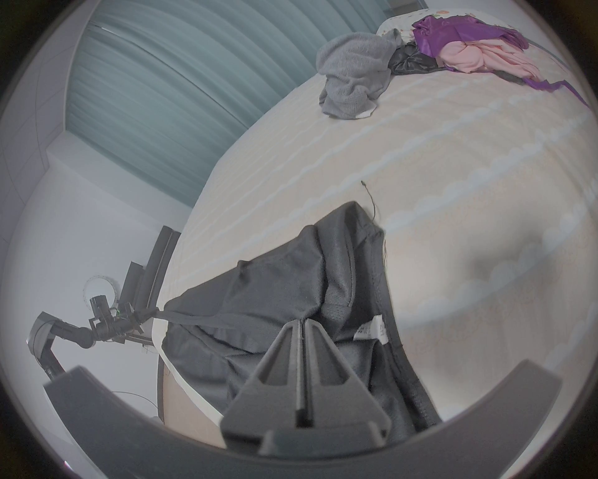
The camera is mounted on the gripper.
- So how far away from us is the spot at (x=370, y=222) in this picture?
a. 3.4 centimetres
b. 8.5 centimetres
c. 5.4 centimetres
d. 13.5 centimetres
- d. 13.5 centimetres
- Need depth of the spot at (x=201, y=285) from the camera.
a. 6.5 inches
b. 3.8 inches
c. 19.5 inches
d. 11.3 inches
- d. 11.3 inches
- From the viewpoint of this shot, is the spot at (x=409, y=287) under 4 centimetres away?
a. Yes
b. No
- b. No
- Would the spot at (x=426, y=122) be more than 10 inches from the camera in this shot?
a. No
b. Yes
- a. No
